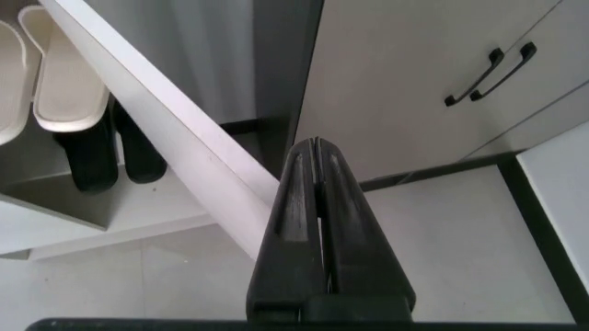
Of point [86, 186] and point [89, 91], the one farther from the camera is point [86, 186].
The camera is separated from point [54, 45] by thirty-six centimetres.
The distance from the camera to point [85, 111] comes out to thirty-four centimetres.
Relative to the camera, point [60, 92] sits at a depth of thirty-four centimetres.
From the viewpoint of this photo, point [55, 38] is thirty-six centimetres away.
